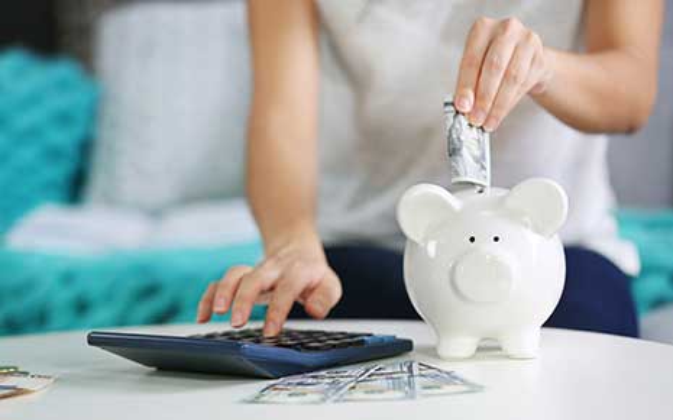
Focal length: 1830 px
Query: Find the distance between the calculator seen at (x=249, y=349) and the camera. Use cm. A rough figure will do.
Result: The calculator seen at (x=249, y=349) lies at roughly 112 centimetres from the camera.
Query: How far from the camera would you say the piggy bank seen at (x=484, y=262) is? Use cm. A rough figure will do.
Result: In this image, the depth of the piggy bank seen at (x=484, y=262) is roughly 117 centimetres.
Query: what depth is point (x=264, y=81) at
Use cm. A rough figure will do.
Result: The camera sees point (x=264, y=81) at a depth of 168 centimetres.
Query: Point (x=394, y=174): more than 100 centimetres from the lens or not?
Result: Yep.
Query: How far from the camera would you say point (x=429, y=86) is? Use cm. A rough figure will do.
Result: The camera is separated from point (x=429, y=86) by 169 centimetres.
